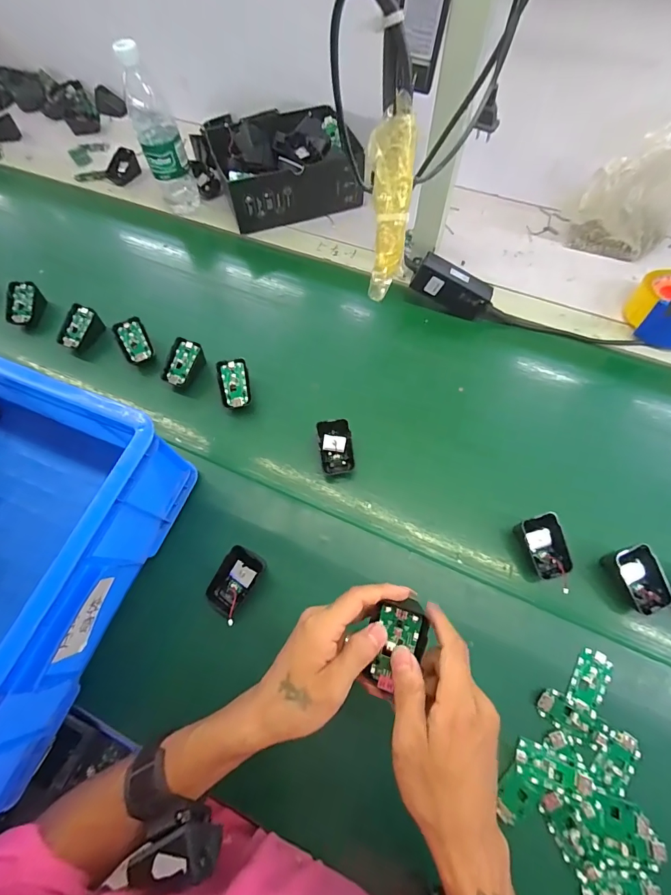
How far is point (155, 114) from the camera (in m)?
0.622
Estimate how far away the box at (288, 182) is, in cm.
71.1
